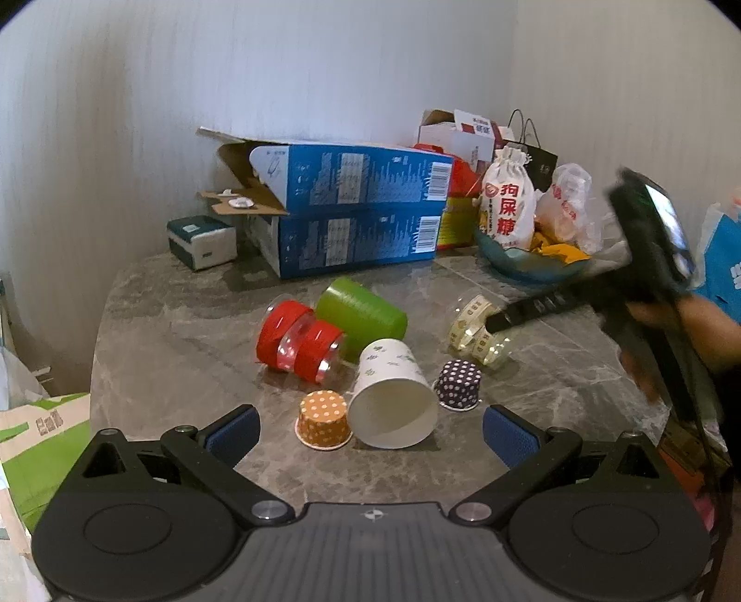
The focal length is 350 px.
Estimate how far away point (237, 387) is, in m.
0.312
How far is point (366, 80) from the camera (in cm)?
64.3
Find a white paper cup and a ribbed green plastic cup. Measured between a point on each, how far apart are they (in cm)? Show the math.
White paper cup: at (392, 394), depth ~ 24.7 cm
Ribbed green plastic cup: at (361, 315), depth ~ 34.1 cm
Gap across the image ~ 6.5 cm
Depth gap = 34.1 - 24.7 = 9.4 cm
Total distance = sqrt(gap across the image**2 + depth gap**2) = sqrt(6.5**2 + 9.4**2) = 11.4 cm
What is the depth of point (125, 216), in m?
0.513
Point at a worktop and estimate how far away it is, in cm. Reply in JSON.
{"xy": [185, 297], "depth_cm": 45.0}
